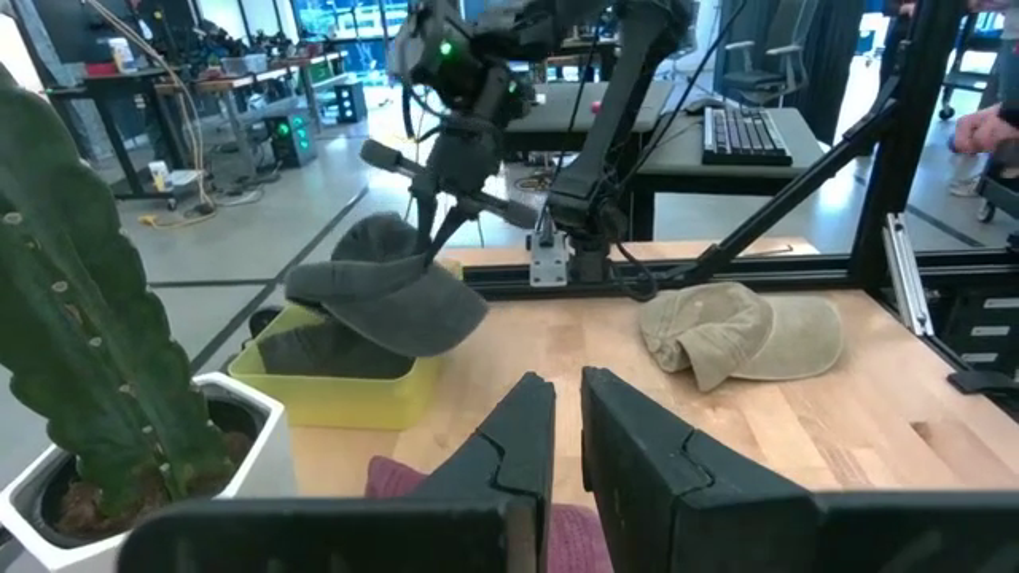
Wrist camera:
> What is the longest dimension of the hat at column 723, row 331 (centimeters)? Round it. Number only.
21
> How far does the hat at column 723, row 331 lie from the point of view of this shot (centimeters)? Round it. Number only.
53
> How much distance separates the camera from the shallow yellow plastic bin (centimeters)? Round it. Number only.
49
